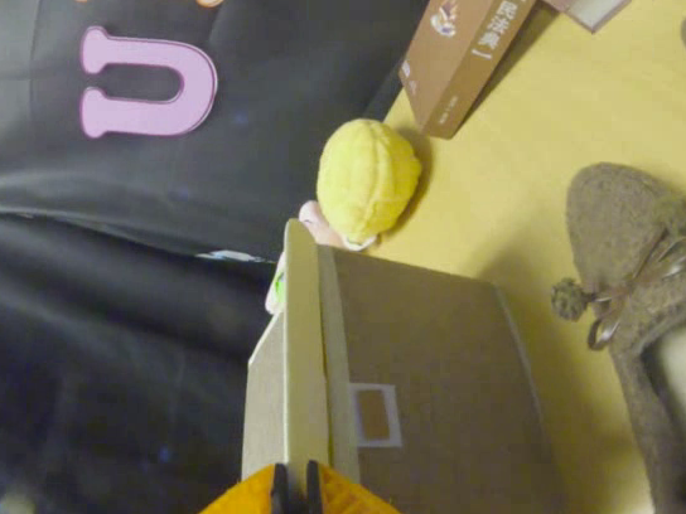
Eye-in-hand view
Along the camera's viewing axis, the box lid at (x=300, y=369) is 7.1 inches out.
From where the picture was taken, the tabletop at (x=566, y=129) is about 12.0 inches away.
The estimated distance from the box lid at (x=300, y=369) to the tabletop at (x=566, y=129) is 12.2 inches.
The camera sees the surface at (x=259, y=183) at a depth of 38.3 inches.
The surface at (x=109, y=393) sits 27.2 inches from the camera.
From the surface at (x=109, y=393) to the surface at (x=116, y=334) it is 6.3 inches.
The surface at (x=116, y=334) has a depth from the camera of 31.1 inches.
By my estimate, the surface at (x=271, y=119) is 33.3 inches from the camera.
